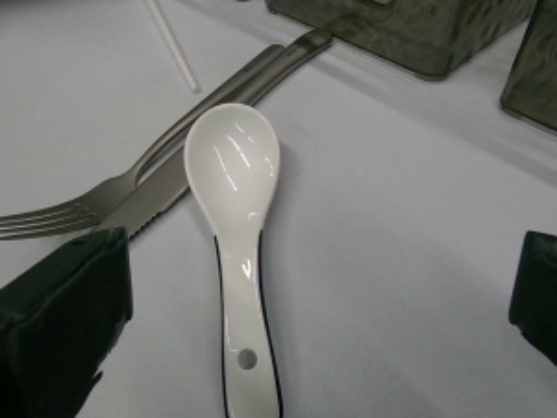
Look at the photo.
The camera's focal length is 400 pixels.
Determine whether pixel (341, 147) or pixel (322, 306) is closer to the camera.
pixel (322, 306)
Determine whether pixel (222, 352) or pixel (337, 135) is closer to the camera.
pixel (222, 352)
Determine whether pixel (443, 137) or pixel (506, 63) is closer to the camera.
pixel (443, 137)
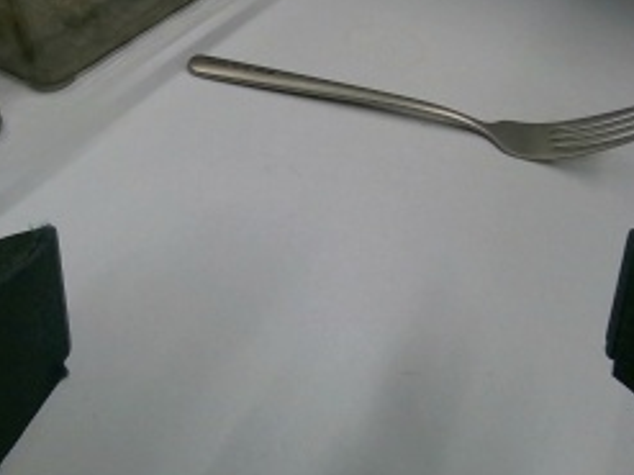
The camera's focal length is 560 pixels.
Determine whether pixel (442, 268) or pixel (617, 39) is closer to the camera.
pixel (442, 268)
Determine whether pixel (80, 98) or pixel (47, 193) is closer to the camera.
pixel (47, 193)
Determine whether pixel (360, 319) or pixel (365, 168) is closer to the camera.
pixel (360, 319)
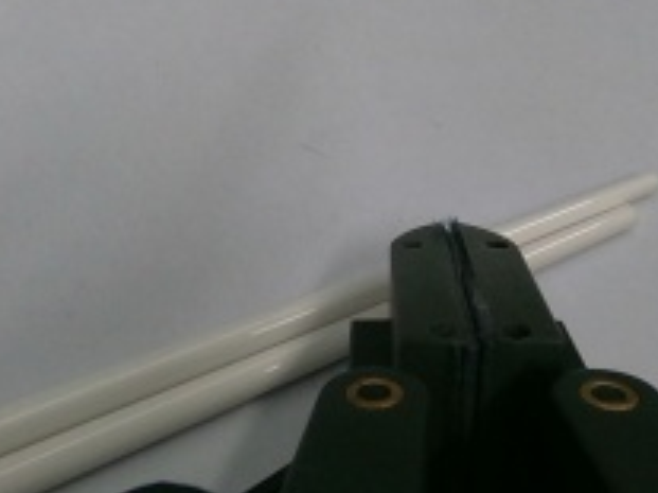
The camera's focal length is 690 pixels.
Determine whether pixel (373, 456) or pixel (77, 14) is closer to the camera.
pixel (373, 456)
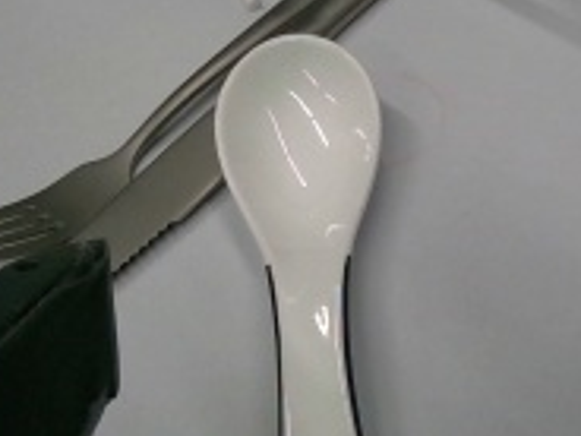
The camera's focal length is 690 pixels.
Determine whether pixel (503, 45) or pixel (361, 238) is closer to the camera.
pixel (361, 238)
